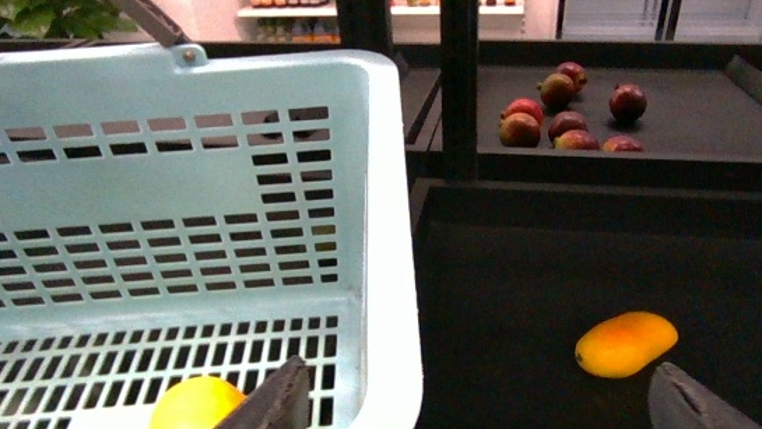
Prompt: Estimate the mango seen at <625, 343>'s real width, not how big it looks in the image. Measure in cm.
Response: 6.2 centimeters

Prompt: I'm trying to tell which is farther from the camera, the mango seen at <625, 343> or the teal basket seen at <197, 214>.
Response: the mango

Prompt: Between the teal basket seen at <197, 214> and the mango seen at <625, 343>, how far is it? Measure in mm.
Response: 427 millimeters

